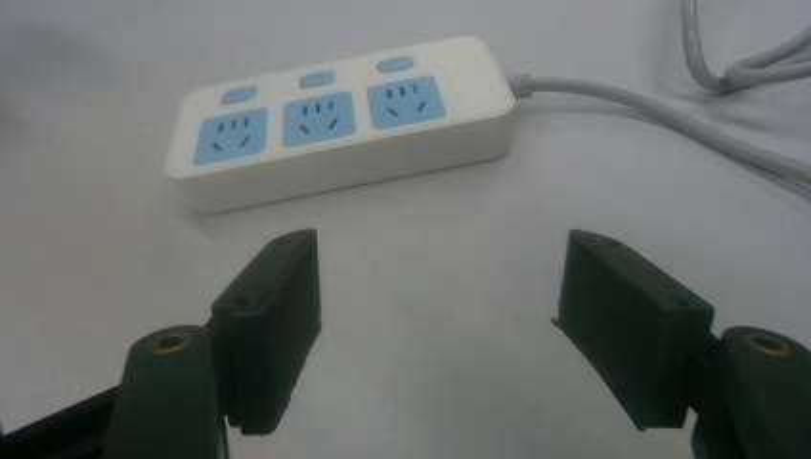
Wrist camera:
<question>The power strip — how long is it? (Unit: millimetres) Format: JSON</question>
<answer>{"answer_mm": 165}</answer>
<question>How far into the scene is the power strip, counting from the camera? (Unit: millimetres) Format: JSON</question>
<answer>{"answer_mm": 195}</answer>
